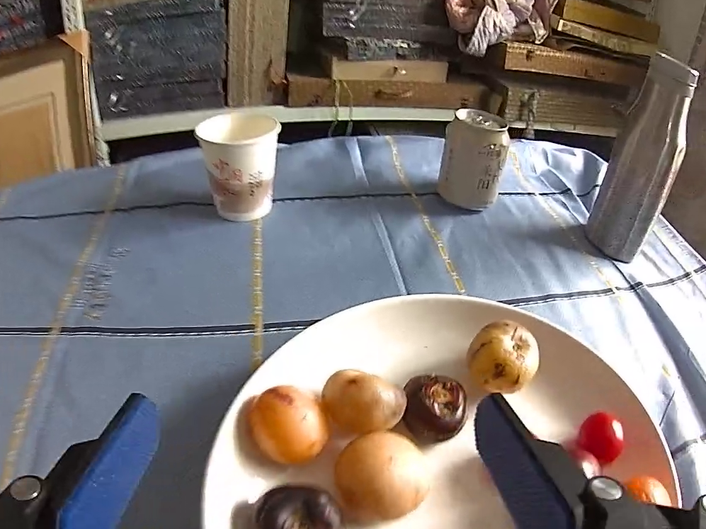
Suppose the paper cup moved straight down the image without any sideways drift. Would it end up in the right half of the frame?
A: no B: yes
A: no
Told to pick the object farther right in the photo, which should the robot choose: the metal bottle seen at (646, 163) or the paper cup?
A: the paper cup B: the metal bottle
B: the metal bottle
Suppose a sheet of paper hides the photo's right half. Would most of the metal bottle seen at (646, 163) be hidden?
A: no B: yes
B: yes
